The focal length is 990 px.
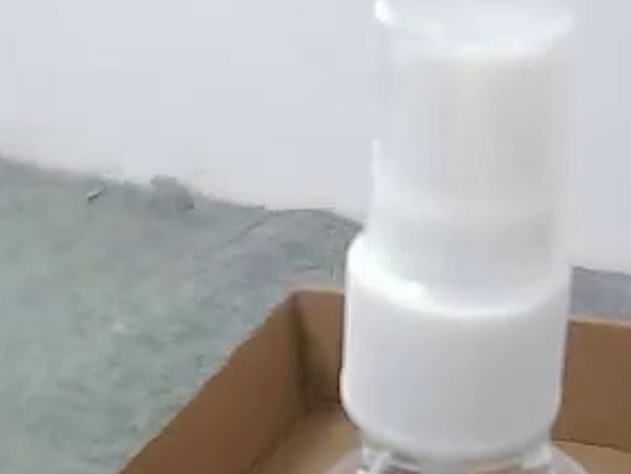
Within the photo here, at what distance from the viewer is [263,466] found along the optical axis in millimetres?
363

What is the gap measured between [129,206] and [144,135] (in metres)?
0.048

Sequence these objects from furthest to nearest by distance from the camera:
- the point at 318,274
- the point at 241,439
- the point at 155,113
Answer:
the point at 155,113, the point at 318,274, the point at 241,439

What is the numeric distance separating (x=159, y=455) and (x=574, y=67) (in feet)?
0.912

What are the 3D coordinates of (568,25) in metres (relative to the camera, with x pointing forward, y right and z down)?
(0.462, 0.117, -0.098)

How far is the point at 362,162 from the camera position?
0.556 meters

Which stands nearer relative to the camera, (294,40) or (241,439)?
(241,439)

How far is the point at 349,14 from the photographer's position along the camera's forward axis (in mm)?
528

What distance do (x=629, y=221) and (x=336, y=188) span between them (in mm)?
171

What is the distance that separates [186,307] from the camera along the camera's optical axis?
49.0 centimetres

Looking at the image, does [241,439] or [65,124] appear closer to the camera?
[241,439]

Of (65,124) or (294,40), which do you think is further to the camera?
(65,124)

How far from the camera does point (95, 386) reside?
0.430 metres

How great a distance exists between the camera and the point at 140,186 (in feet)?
2.123

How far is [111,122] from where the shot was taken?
65.0cm

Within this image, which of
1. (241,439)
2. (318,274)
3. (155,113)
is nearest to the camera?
(241,439)

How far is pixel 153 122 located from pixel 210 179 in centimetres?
4.9

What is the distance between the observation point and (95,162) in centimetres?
67.0

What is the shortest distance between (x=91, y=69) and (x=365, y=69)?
0.192m

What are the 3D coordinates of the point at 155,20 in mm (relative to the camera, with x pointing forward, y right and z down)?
(601, -88, -120)

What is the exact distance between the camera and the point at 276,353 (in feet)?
1.200

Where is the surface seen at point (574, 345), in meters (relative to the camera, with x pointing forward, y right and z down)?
(0.339, 0.090, 0.037)

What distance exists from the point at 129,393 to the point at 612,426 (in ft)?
0.654
